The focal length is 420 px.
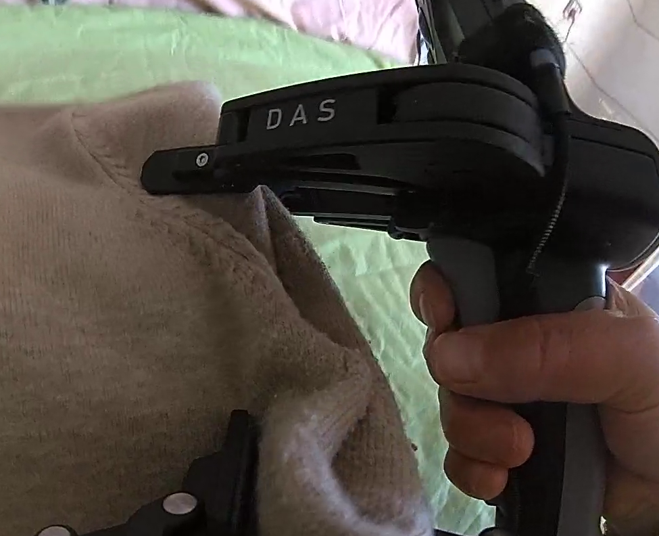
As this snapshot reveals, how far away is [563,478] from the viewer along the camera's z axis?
0.095 m

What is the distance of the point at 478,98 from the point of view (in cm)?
7.9

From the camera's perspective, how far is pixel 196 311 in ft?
0.415

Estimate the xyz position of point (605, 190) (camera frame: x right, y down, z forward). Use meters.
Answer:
(0.065, -0.020, 0.082)

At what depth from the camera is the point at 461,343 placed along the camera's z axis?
0.105 m

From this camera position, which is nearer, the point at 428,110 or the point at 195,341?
the point at 428,110

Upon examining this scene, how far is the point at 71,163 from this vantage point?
151mm

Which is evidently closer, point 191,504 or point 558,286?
point 191,504

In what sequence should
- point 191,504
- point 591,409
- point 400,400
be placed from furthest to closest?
point 400,400 → point 591,409 → point 191,504

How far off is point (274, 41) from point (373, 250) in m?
0.300

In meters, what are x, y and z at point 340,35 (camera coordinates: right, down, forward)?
(0.023, -0.314, 0.503)

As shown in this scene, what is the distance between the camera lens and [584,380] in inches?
3.44

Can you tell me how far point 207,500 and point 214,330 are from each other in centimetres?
5.9

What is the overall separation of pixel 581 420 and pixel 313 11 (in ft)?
1.727

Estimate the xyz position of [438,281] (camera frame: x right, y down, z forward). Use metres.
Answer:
(0.032, 0.004, 0.120)

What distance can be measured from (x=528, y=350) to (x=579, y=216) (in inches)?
1.37

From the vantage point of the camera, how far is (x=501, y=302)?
0.357ft

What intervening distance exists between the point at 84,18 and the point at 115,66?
8.4 centimetres

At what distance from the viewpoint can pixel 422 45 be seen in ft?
1.896

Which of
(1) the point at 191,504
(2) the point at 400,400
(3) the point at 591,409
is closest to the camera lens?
(1) the point at 191,504

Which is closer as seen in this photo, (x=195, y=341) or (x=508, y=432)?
(x=508, y=432)

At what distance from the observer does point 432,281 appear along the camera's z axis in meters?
0.121

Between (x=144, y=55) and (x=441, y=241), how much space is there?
0.332 m
